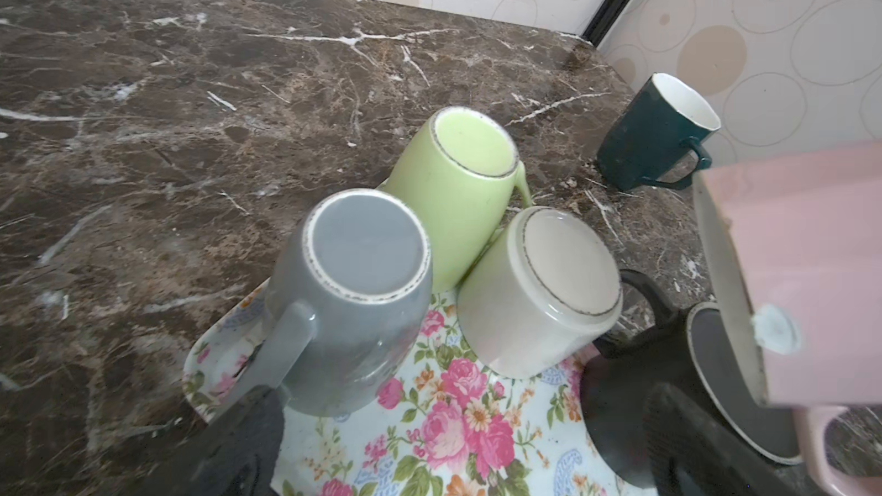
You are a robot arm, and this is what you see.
the black mug near (623,381) left/right of gripper = right
the cream mug near (543,290) depth along approach from the jaw tips (cm) = 9.7
the cream mug near (543,290) L/R of the jaws = right
jaw tips to the black mug near (623,381) forward along the gripper's pointing direction (cm) = 9.7
